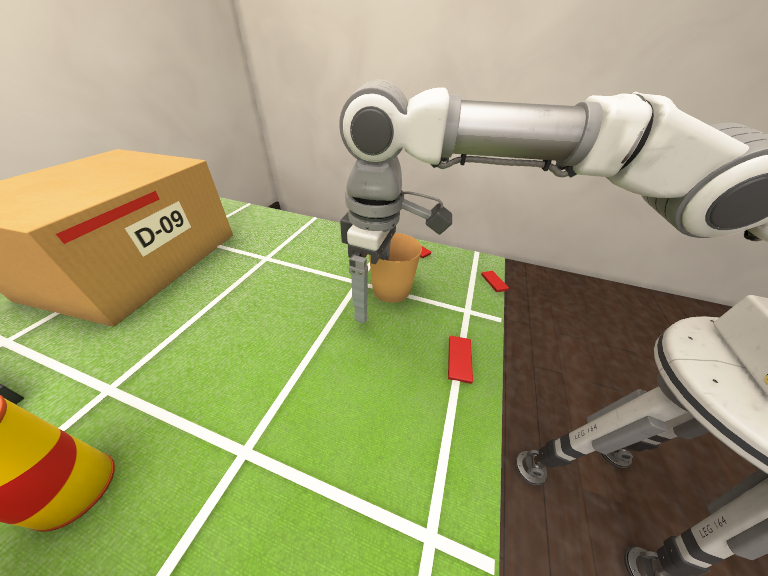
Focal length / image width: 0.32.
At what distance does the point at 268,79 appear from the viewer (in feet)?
5.49

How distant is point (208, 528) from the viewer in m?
0.24

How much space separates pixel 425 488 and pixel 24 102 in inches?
63.82

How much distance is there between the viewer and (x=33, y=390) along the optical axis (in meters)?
0.33

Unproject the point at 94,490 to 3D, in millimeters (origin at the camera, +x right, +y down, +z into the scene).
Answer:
(-266, 186, 250)

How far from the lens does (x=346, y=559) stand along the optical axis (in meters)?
0.23

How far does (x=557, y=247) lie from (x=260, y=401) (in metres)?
1.90

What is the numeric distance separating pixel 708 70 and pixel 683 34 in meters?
0.18

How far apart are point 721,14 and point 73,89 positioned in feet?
7.91

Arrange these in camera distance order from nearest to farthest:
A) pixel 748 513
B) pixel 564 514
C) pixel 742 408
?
pixel 742 408, pixel 748 513, pixel 564 514

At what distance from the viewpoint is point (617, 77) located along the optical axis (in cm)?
118.7

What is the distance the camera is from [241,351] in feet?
1.26

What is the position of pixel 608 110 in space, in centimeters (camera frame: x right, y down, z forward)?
(18.6, -14.7, 22.5)

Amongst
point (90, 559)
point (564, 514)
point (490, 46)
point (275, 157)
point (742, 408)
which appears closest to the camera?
point (90, 559)

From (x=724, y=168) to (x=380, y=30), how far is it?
1656mm

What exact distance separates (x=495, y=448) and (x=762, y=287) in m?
2.28

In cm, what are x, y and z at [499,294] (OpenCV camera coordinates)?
(21.1, 1.2, 49.8)

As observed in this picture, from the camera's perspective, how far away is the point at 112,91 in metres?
1.11

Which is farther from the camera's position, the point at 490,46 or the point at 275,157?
the point at 275,157

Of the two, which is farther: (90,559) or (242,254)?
(242,254)

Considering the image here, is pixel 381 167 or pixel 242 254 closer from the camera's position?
pixel 381 167

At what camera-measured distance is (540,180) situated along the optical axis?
152.2cm

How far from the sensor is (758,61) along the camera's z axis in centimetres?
104.1
